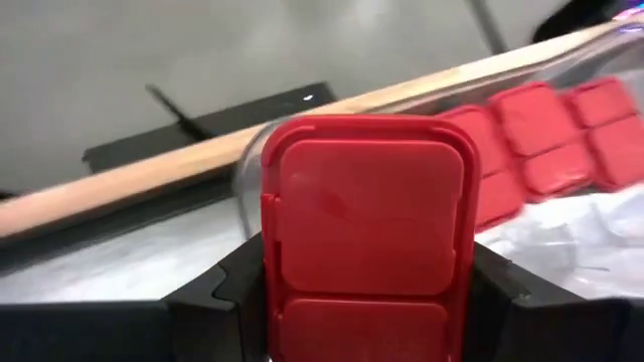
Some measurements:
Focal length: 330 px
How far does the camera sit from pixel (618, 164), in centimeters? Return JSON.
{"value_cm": 18.4}

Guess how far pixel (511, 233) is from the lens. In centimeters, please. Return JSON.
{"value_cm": 26.2}

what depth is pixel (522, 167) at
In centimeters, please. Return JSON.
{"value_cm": 17.5}

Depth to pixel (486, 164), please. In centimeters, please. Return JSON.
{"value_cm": 17.1}

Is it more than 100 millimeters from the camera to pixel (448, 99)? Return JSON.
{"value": true}

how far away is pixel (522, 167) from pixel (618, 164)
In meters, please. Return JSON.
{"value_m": 0.061}

